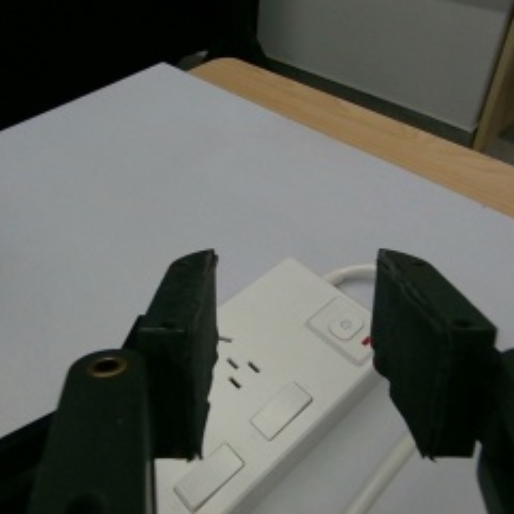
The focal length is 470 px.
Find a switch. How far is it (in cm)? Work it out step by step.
Position in the image: (290, 401)
Edge pixels: (260, 431), (301, 390)
Size in the image = sqrt((301 - 260)^2 + (431 - 390)^2) = 58 px
Actual size ≈ 2.7 cm
Distance from the camera = focal length * actual size / size in the image = 470 * 2.7 / 58 = 21.9 cm
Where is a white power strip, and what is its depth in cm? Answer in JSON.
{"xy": [292, 371], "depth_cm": 23.2}
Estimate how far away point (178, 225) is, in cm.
35.0
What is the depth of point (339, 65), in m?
1.514
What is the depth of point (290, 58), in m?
1.614
